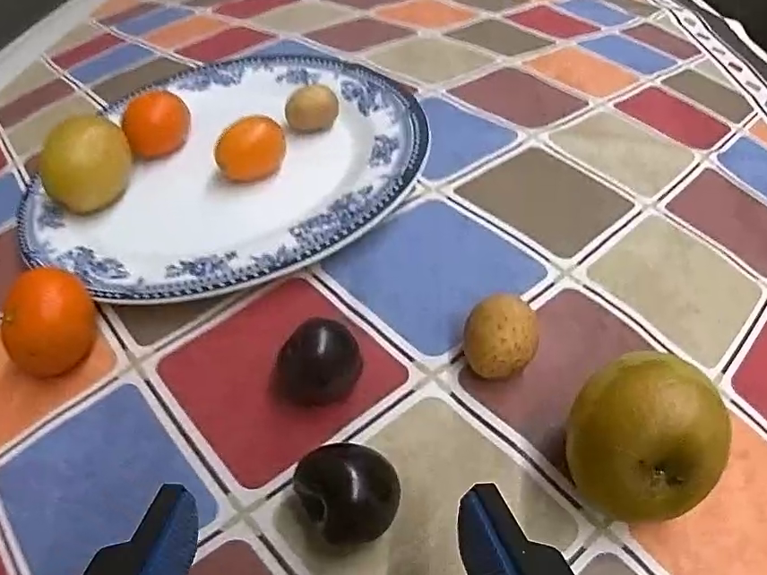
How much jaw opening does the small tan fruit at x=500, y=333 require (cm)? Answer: 2.4
